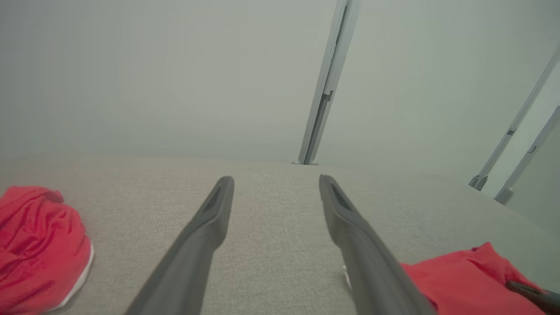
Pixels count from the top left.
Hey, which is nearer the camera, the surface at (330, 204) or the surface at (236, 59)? the surface at (330, 204)
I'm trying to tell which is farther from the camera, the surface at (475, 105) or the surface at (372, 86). the surface at (475, 105)
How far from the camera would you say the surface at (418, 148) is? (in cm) 90.3 cm
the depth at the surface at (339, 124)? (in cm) 77.1 cm
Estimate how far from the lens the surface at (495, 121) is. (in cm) 92.1 cm
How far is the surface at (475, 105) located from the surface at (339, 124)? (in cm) 60.6 cm
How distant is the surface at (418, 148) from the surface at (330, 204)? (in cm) 99.9 cm
